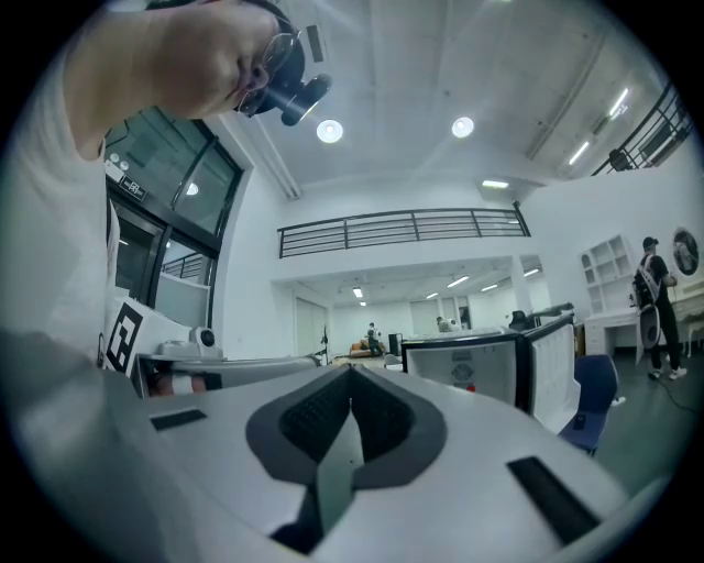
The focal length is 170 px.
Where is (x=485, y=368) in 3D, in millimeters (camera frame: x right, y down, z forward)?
(576, 376, 562)

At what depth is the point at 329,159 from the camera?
3.39m

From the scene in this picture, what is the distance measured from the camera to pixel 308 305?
226.15 inches

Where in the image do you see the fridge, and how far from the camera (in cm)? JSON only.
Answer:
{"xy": [479, 368], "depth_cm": 57.9}

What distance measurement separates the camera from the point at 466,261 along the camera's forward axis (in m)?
3.08

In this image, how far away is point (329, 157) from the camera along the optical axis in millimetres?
3335

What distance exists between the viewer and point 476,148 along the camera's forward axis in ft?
10.14

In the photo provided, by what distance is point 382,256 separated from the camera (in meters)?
3.17

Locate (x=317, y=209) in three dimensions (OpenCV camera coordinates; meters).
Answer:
(-0.911, -1.844, 3.903)

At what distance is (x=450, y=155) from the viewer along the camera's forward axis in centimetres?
329.7

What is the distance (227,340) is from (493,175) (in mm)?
7398

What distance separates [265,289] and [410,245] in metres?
3.08

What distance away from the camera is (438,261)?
3.02m

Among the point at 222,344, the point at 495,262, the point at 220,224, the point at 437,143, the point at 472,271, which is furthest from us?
the point at 472,271

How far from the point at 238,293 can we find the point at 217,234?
112.0cm

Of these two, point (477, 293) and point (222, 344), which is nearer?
point (222, 344)

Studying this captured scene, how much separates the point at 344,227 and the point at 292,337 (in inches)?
120.58

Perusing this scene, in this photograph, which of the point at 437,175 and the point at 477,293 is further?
the point at 477,293
